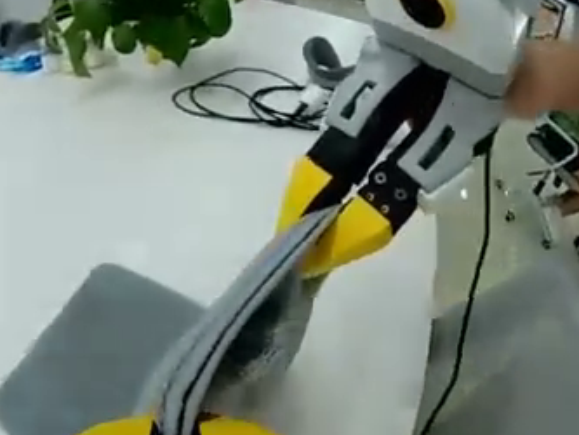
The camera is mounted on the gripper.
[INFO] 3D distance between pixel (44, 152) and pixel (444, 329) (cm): 57.8
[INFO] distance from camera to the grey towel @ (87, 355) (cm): 26.2
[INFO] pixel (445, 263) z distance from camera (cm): 176.0
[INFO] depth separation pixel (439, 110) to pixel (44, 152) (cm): 27.3
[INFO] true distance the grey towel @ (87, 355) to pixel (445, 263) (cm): 179.3
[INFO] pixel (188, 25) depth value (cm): 54.2
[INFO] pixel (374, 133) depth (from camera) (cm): 19.2
